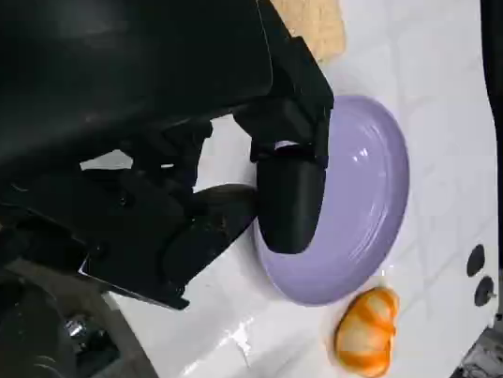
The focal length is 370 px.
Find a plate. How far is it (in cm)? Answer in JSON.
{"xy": [365, 194], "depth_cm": 38.1}
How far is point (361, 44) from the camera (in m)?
0.34
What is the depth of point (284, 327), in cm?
35.5
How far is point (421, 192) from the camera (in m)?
0.46
